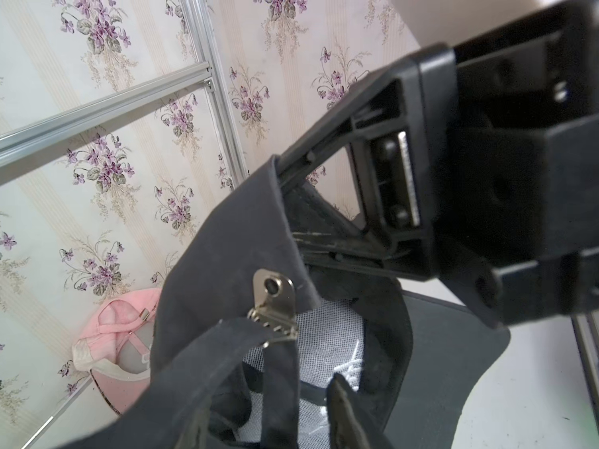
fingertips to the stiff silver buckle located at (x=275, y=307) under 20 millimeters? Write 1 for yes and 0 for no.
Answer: 0
